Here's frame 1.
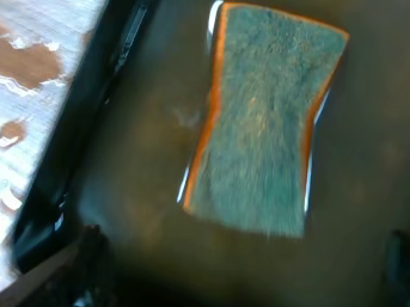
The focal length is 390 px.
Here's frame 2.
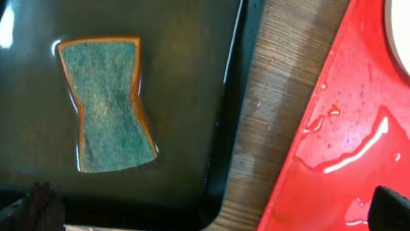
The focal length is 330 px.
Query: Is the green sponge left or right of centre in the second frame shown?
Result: left
